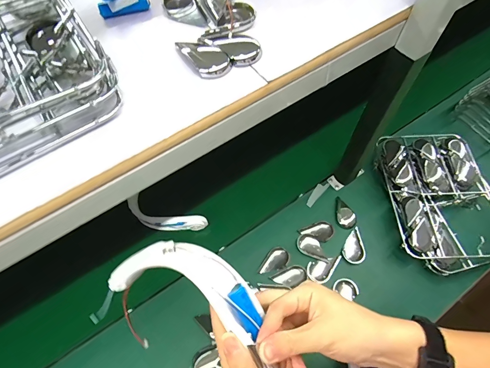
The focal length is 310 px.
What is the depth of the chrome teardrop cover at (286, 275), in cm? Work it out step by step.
Opposite edges: (276, 283), (304, 269)
Physical size ≈ 7.0 cm
Size in pixels = √((304 - 276)² + (283 - 269)²) = 31 px
Distance = focal length × physical size / size in pixels = 310 × 7.0 / 31 = 70.0 cm
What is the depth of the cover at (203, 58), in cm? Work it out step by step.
Opposite edges: (180, 42), (217, 78)
Physical size ≈ 6.3 cm
Size in pixels = √((217 - 180)² + (78 - 42)²) = 52 px
Distance = focal length × physical size / size in pixels = 310 × 6.3 / 52 = 37.6 cm
